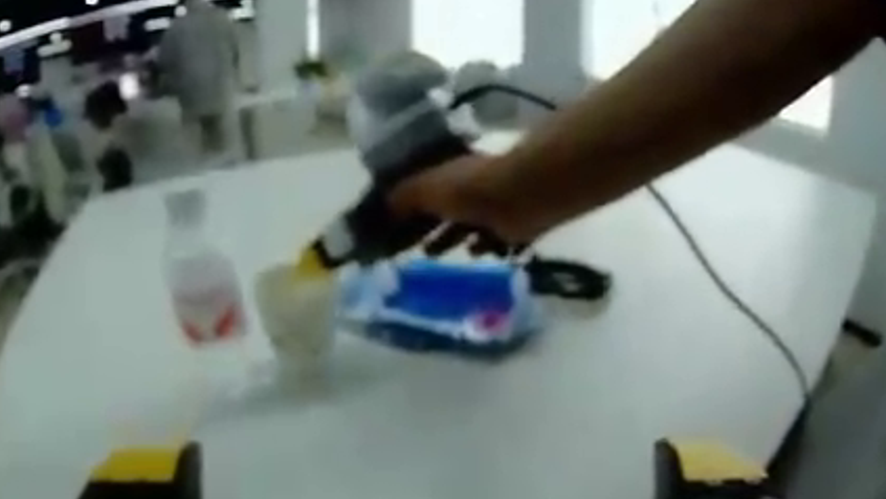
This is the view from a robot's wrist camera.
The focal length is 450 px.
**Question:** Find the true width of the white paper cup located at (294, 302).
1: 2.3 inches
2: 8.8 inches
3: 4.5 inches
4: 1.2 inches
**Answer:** 1

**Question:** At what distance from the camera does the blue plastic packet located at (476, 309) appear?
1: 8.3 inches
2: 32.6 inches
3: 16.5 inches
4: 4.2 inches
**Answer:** 3

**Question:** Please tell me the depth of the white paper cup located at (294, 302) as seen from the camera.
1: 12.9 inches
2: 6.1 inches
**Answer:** 1

